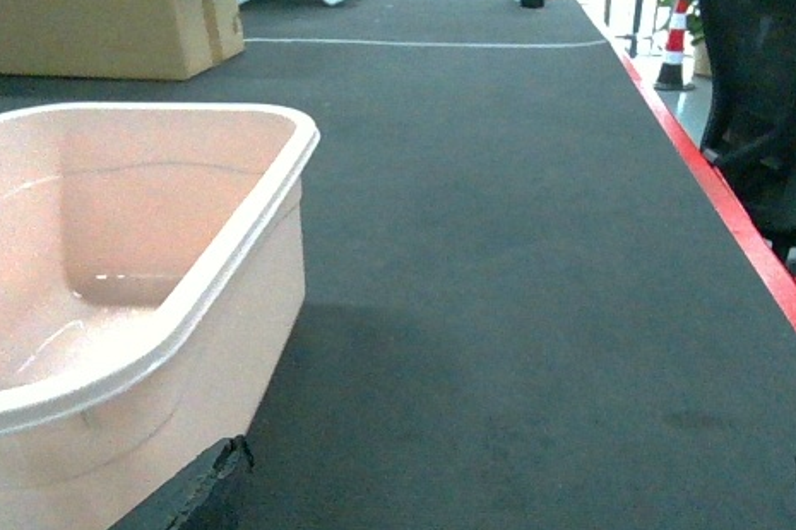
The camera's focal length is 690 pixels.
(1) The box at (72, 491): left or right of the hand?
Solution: left
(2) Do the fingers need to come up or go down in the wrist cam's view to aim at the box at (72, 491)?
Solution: down
